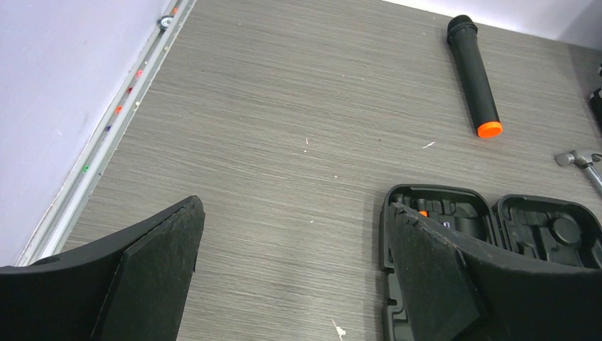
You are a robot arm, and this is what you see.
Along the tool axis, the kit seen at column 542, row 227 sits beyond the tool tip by 12 centimeters.
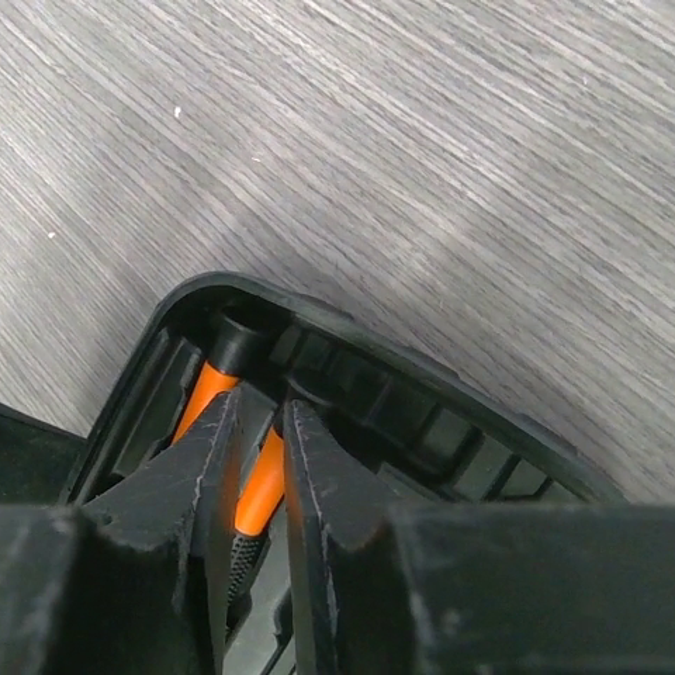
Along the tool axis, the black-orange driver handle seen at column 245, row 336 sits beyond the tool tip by 3 centimeters.
